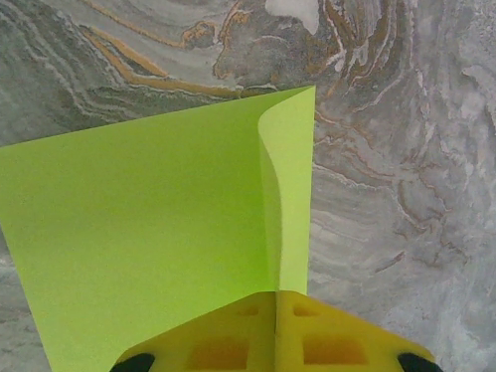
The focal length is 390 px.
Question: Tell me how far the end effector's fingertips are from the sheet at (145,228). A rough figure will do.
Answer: 41 mm

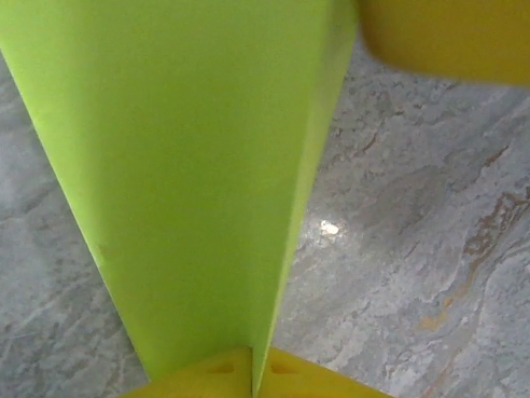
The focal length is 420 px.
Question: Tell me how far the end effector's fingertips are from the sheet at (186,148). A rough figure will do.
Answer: 51 mm

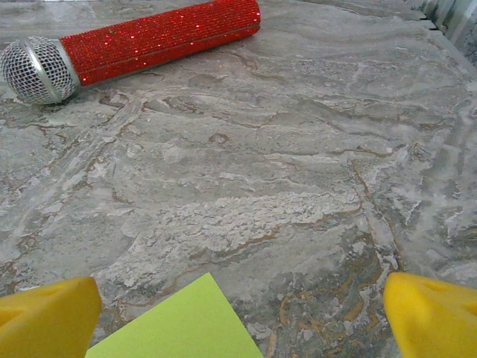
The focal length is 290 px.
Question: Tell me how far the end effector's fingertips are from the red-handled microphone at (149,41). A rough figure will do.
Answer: 235 mm

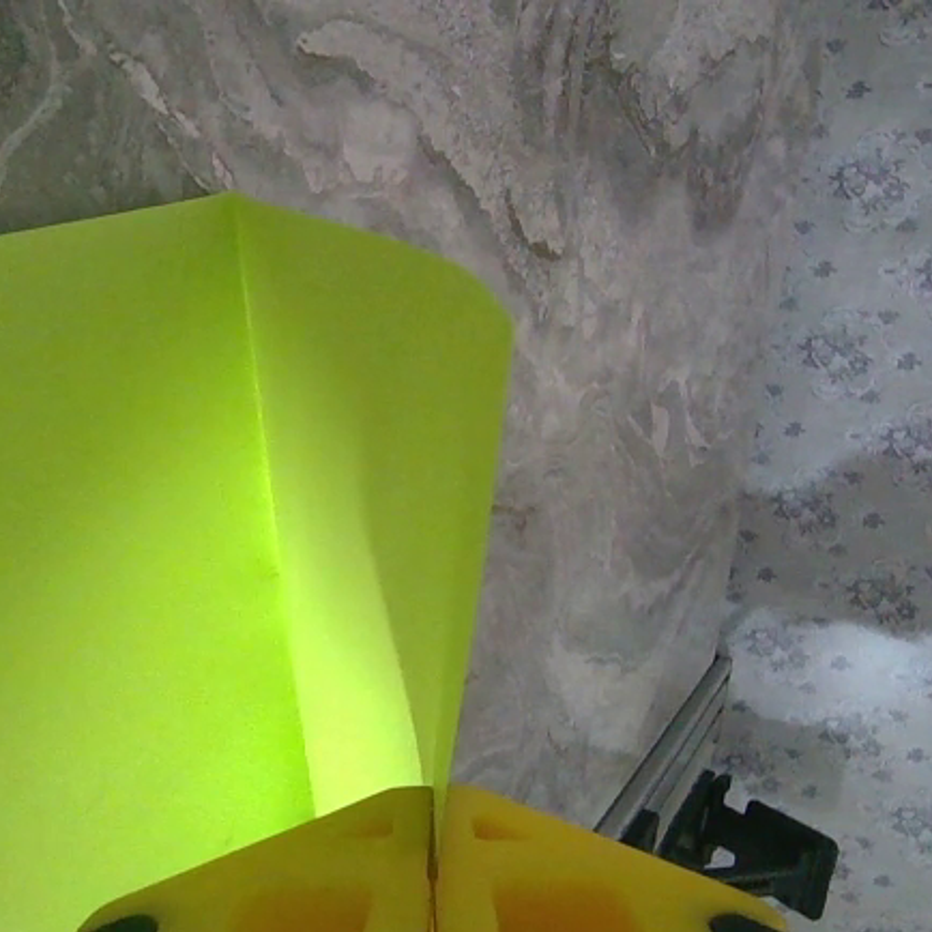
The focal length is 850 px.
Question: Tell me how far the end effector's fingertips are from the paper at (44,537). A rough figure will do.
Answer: 65 mm

